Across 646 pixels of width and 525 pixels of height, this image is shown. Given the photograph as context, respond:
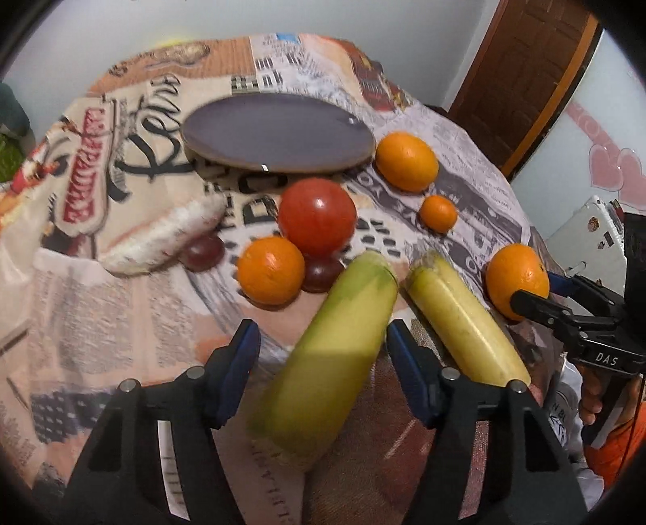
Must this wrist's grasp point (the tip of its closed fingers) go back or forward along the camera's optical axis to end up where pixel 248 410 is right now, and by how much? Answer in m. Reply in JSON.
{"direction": "back", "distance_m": 0.029}

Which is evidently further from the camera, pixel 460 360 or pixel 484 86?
pixel 484 86

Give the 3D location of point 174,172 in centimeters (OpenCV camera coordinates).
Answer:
(-12.9, -7.6, 17.7)

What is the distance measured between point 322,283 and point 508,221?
250 mm

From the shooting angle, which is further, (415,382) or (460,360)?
(460,360)

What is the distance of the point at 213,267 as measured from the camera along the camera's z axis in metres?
0.144

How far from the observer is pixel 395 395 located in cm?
11.6

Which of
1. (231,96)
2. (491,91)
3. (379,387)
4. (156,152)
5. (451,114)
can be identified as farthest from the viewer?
(451,114)

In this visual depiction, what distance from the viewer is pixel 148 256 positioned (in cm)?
12.0

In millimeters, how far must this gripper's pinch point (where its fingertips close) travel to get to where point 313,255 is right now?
41

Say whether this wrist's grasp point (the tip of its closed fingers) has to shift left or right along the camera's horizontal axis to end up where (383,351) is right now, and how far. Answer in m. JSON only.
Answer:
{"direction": "right", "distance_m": 0.034}

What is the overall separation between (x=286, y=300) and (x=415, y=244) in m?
0.110

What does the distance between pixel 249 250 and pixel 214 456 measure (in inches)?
3.93

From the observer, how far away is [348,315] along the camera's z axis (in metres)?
0.111

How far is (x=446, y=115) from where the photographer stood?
1.757 metres

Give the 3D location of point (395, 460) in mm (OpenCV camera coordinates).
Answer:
(37, 102, 93)

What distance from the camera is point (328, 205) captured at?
0.136 metres

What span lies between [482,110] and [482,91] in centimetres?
16.6

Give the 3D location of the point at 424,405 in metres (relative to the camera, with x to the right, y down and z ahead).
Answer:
(0.031, 0.045, 0.062)

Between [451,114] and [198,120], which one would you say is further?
[451,114]

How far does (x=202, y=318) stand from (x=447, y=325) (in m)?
0.139

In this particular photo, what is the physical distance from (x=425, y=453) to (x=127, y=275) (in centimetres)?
20.9

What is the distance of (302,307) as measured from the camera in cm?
14.0

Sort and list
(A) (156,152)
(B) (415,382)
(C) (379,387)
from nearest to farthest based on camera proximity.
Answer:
(B) (415,382), (C) (379,387), (A) (156,152)

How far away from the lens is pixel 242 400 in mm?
104

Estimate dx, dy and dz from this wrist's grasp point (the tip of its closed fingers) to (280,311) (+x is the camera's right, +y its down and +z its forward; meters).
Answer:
(-0.024, -0.006, 0.006)

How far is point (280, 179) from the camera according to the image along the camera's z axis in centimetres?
19.5
